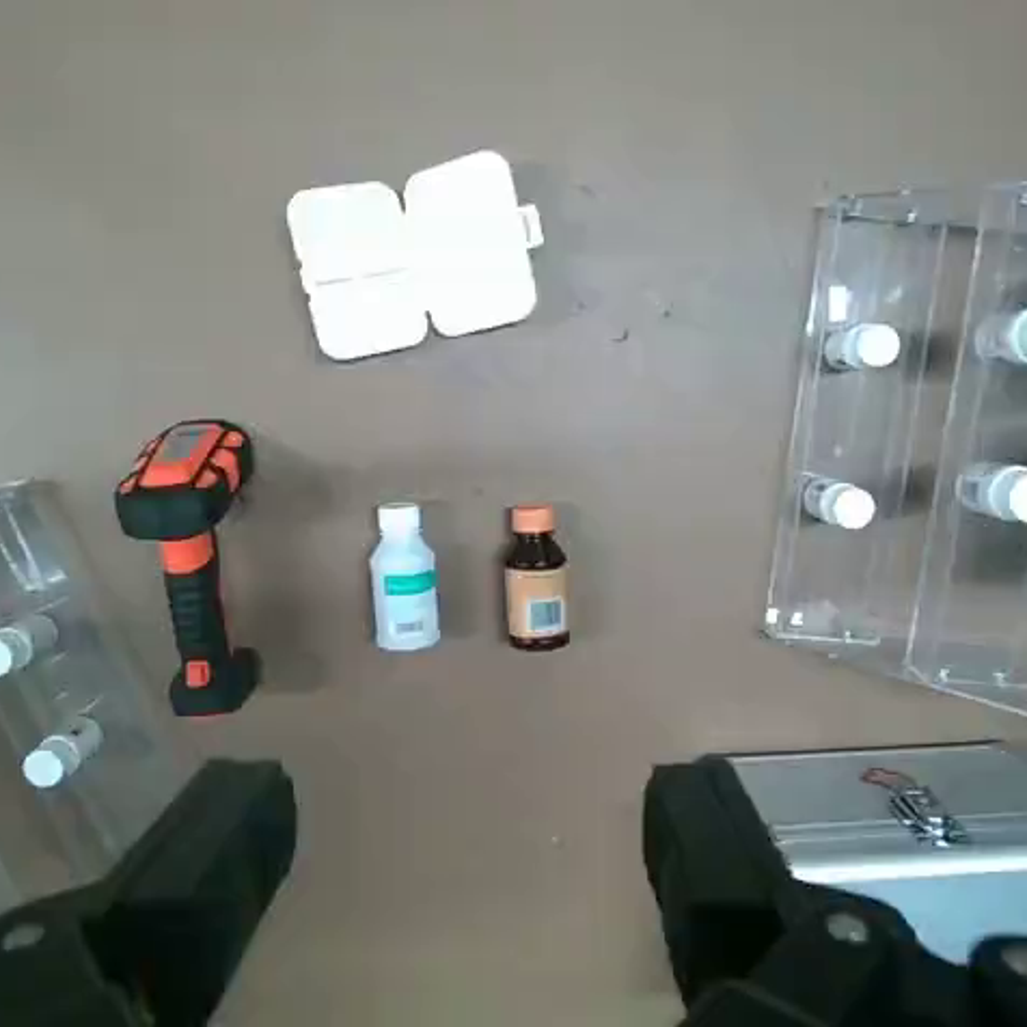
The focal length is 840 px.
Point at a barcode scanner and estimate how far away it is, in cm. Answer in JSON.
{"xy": [188, 559], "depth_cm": 51.4}
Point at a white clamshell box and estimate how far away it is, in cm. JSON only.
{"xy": [415, 255], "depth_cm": 55.6}
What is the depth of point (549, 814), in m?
0.65
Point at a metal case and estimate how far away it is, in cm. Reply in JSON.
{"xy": [928, 803], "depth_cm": 55.1}
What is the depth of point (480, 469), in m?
0.60
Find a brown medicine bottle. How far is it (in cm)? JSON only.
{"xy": [533, 577], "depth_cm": 57.5}
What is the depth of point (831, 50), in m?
0.56
